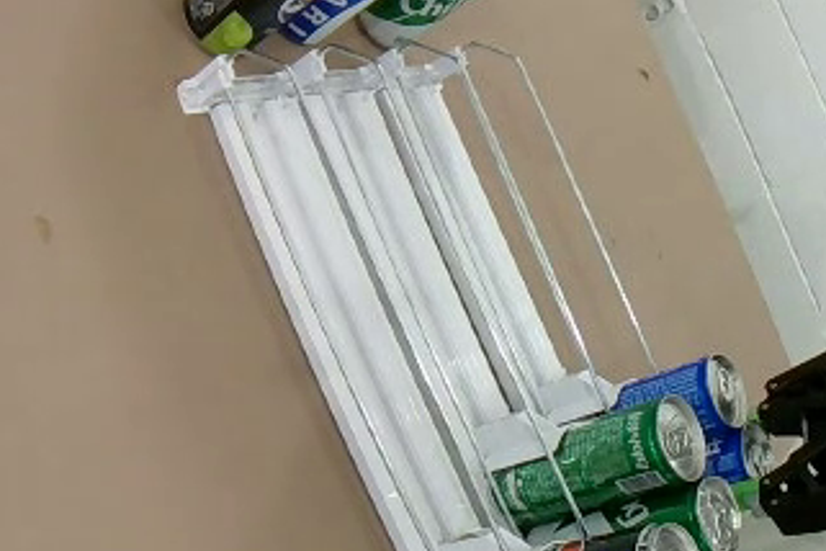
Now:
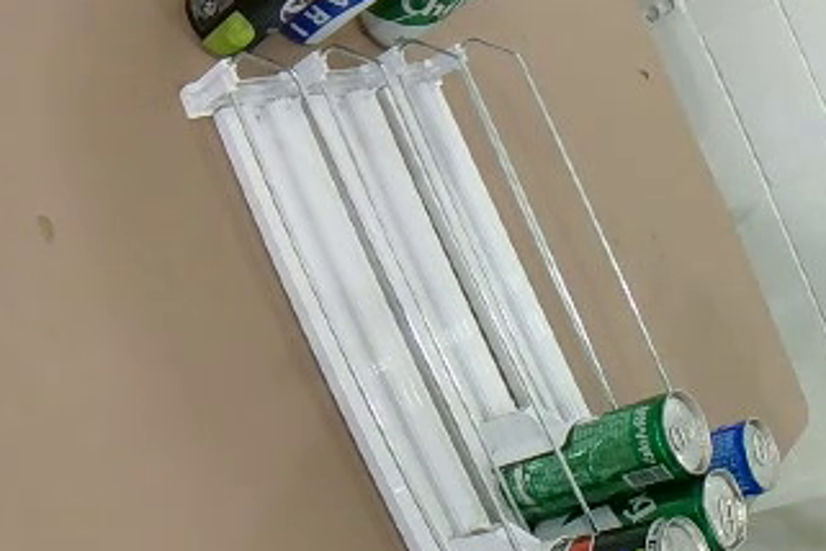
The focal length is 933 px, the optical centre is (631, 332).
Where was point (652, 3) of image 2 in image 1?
[651, 3]
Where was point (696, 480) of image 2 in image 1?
[689, 487]
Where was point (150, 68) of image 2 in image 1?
[147, 67]
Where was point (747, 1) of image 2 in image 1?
[747, 0]
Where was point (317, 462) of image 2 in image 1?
[315, 462]
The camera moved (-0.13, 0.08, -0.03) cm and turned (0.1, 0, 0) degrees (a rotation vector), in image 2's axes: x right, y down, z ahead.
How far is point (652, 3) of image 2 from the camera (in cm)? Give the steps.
Same point in image 1: (651, 3)
Lens distortion: too large to triangulate
Estimated depth: about 200.9 cm
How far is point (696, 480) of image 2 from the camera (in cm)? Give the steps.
Same point in image 1: (689, 487)
Lens distortion: small
Corrected for the turn = (689, 487) rotated by (-0.1, 0, 0) degrees = (689, 489)
Parallax in y = 489 - 480 = 9 px, too small to triangulate
Estimated depth: about 53.1 cm
